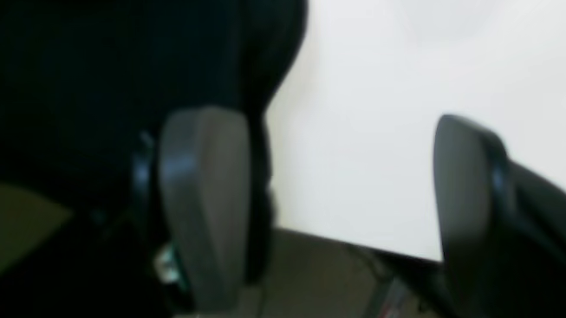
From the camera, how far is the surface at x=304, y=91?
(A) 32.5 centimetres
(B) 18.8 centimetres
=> B
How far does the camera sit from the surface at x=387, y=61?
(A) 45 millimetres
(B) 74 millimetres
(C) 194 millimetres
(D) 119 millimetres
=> C
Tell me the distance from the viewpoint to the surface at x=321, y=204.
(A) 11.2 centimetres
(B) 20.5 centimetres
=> B
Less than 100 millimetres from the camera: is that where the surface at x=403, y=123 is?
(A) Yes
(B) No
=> B
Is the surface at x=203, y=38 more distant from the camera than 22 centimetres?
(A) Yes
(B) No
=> B
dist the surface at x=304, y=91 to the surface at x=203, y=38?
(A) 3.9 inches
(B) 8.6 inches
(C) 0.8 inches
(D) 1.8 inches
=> D
